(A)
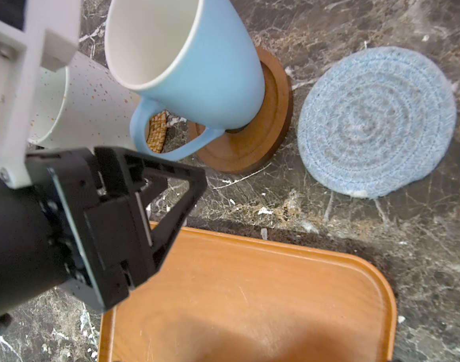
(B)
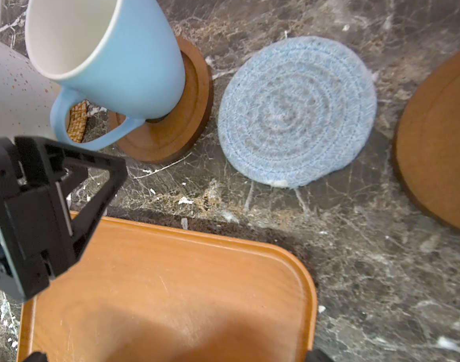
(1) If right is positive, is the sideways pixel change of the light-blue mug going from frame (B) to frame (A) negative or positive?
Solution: positive
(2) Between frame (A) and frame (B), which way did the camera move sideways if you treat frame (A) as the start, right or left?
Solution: right
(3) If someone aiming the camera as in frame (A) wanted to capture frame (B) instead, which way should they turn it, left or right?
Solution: right
